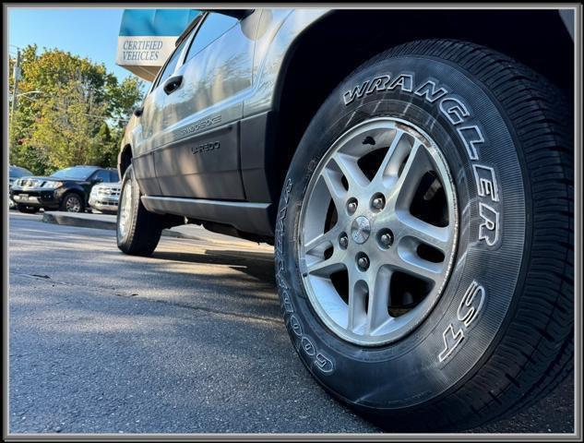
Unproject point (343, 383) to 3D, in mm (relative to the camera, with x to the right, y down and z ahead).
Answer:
(151, 474, 1346)

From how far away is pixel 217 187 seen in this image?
2510mm

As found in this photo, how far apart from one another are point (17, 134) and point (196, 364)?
1114 inches

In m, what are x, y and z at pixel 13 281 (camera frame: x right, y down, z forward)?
(-1.79, 0.38, 2.95)

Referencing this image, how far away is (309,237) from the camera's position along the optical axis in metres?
1.66

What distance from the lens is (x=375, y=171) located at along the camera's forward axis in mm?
1699

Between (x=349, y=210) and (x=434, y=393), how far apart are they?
2.03 ft

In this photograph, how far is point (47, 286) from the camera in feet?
9.37

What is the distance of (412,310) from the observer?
1324 mm

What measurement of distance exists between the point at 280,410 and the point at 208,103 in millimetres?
1716

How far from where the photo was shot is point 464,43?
50.7 inches

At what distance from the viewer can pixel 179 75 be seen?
3.09m

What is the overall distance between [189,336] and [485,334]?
1.35 meters

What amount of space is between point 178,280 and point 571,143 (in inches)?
111

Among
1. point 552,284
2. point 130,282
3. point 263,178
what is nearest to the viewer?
point 552,284

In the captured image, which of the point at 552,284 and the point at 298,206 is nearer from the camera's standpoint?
the point at 552,284

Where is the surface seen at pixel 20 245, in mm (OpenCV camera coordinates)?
(-2736, 237, 4633)

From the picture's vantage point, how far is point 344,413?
1.38 m

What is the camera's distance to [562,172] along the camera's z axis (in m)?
1.04

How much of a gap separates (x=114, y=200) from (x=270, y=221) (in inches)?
422

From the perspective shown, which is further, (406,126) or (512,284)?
(406,126)

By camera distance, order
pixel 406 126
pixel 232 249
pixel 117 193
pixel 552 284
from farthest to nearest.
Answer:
pixel 117 193 > pixel 232 249 > pixel 406 126 > pixel 552 284

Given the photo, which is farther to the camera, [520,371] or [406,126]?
[406,126]
